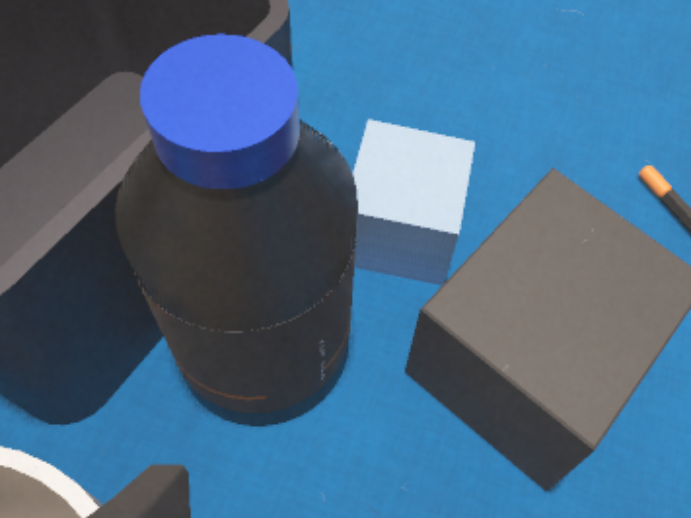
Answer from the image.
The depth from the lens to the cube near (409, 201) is 25.4 centimetres.
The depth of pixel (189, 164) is 15.1 centimetres.
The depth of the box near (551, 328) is 21.6 centimetres.
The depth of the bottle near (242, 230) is 16.6 centimetres.
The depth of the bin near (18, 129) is 29.7 centimetres.
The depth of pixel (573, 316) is 21.8 centimetres.
